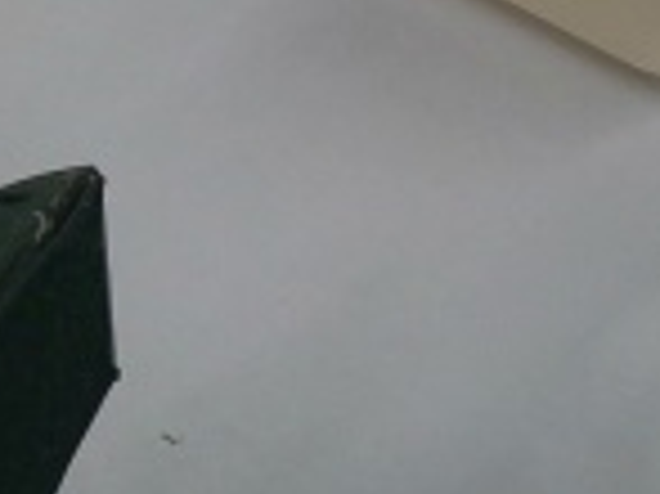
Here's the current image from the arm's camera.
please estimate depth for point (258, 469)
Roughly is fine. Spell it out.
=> Eighteen centimetres
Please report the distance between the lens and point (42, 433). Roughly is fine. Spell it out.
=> Nine centimetres
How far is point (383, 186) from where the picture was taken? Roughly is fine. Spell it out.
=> Twenty-one centimetres
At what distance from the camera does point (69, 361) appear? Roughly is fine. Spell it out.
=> Nine centimetres
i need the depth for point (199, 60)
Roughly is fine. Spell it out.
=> Twenty-four centimetres
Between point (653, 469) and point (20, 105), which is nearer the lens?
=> Point (653, 469)
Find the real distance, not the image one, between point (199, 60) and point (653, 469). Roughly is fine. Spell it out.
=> Fourteen centimetres
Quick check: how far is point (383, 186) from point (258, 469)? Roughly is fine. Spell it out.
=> Seven centimetres
